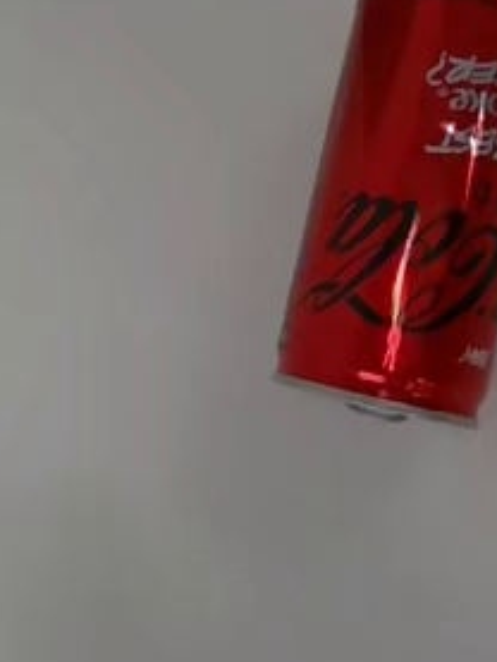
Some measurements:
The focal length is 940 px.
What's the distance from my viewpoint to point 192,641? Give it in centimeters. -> 27.5 cm
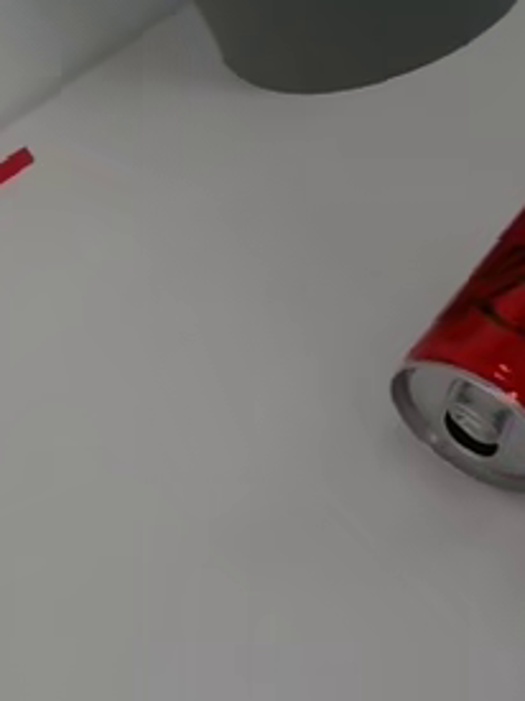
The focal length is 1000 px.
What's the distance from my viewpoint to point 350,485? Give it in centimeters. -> 30.9 cm
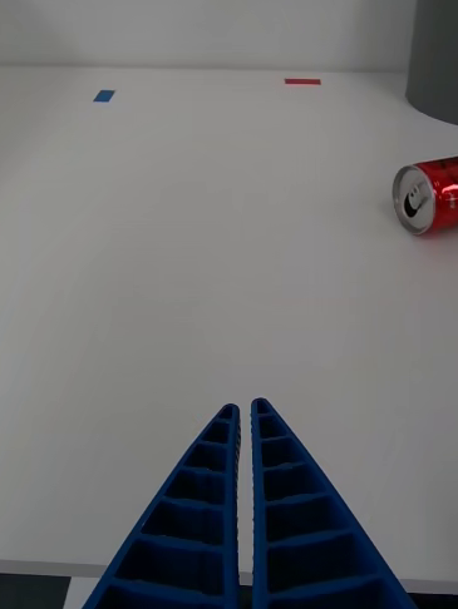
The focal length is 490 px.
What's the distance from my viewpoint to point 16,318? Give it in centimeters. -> 32.1 cm
